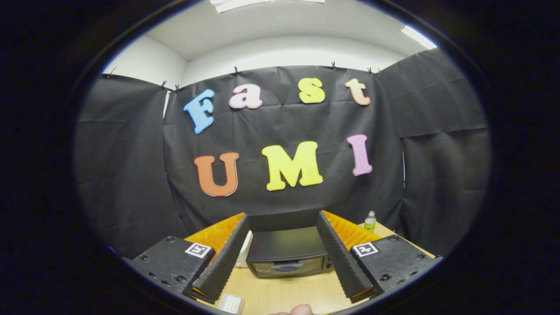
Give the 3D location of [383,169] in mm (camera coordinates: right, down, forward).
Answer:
(745, 87, 865)

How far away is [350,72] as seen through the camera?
2.828ft

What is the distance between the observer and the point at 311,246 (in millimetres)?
423

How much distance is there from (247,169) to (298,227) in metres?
0.538

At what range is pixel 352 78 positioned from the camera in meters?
0.860

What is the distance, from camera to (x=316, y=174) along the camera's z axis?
2.823 feet

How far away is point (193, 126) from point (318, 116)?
0.876 metres

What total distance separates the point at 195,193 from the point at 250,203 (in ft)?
1.237

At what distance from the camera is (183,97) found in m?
0.814

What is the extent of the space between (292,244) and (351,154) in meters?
0.726

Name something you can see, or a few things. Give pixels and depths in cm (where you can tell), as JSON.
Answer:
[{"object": "worktop", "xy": [288, 293]}, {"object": "small bottle", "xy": [370, 221], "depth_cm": 54.7}, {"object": "toaster oven", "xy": [286, 257], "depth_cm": 37.1}]

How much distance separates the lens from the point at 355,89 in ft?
2.808

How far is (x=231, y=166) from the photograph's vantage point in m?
0.822

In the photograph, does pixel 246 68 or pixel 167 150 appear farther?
pixel 246 68

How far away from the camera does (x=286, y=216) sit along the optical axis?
2.652 feet

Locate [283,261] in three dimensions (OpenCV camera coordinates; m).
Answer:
(-0.001, 0.396, 0.355)
